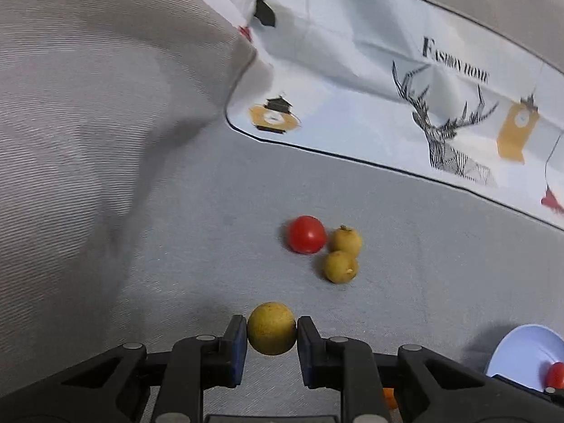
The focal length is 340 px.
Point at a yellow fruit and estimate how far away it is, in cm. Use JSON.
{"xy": [272, 329], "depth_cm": 14.2}
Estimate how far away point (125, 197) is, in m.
0.17
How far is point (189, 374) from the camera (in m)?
0.08
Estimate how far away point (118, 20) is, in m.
0.14
